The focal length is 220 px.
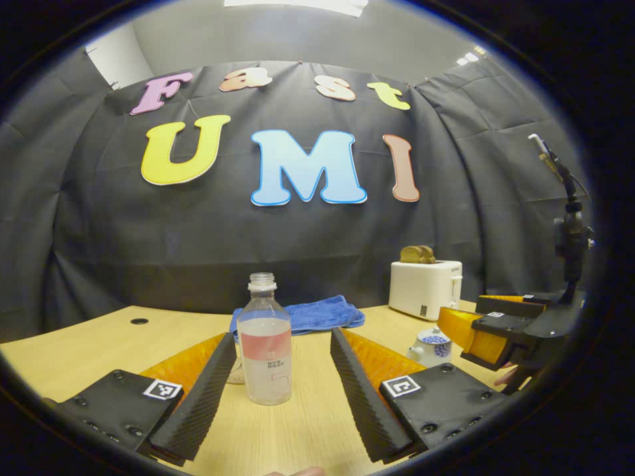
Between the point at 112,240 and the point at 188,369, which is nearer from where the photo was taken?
the point at 188,369

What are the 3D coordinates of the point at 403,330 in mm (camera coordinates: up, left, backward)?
(-244, -216, -434)

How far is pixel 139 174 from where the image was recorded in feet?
1.729

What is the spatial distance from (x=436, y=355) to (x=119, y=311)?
887mm

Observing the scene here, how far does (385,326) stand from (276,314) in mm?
386

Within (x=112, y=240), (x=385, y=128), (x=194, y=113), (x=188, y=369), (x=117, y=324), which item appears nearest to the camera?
(x=188, y=369)

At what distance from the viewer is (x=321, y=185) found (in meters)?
0.656

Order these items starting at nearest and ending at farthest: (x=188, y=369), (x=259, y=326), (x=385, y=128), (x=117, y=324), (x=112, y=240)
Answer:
(x=188, y=369)
(x=259, y=326)
(x=117, y=324)
(x=112, y=240)
(x=385, y=128)

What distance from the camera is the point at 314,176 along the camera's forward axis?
65.0 centimetres

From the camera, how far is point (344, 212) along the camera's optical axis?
66.6 centimetres

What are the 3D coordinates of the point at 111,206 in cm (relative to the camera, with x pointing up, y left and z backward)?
(14.0, 73.4, -48.3)

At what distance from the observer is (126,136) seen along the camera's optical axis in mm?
512

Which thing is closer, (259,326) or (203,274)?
(259,326)

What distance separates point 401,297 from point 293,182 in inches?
20.11

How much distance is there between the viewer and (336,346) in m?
0.129

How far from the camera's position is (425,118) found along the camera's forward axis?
0.848 meters

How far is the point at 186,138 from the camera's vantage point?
586 mm

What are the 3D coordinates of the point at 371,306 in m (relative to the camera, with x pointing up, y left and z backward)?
(-0.258, -0.190, -0.667)

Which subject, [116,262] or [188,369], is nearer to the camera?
[188,369]

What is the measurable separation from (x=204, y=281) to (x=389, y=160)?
823 mm

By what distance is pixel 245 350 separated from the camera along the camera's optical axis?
0.194 meters

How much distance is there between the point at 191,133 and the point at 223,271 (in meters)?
0.597

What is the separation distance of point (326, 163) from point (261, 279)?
571 mm
